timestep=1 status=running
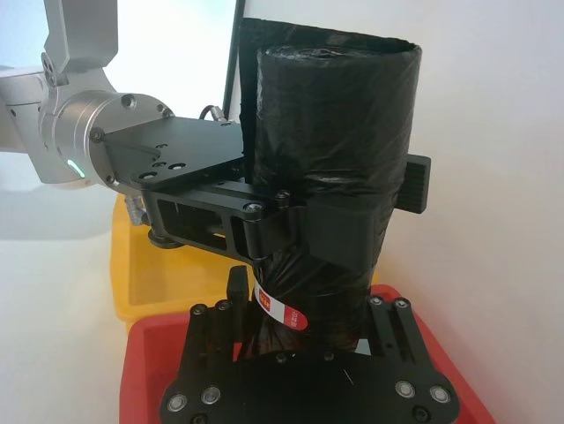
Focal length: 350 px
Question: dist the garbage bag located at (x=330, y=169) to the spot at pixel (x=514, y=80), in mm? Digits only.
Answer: 242

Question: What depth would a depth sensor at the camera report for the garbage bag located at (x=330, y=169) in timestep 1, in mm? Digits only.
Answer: 94

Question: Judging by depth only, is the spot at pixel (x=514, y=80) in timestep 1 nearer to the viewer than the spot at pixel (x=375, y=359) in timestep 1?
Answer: no

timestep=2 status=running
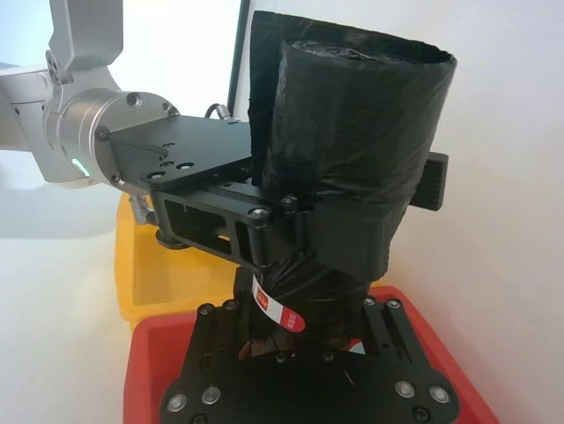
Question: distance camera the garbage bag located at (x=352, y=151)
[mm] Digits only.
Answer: 84

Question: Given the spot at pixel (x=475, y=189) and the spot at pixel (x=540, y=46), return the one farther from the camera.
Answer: spot at pixel (x=475, y=189)

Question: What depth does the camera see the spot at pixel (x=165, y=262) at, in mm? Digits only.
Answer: 382

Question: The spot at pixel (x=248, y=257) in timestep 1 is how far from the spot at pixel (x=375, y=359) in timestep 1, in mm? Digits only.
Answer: 53

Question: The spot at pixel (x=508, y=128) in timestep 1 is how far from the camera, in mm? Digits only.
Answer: 261

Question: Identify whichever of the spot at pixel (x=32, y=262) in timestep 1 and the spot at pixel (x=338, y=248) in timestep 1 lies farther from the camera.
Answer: spot at pixel (x=32, y=262) in timestep 1

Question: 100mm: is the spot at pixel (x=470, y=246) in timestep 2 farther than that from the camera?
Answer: yes

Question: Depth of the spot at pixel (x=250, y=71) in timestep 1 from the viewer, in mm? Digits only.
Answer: 99

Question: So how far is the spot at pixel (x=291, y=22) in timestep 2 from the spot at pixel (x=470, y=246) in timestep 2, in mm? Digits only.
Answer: 277

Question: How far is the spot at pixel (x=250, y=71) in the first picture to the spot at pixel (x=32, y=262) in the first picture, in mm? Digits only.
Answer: 370

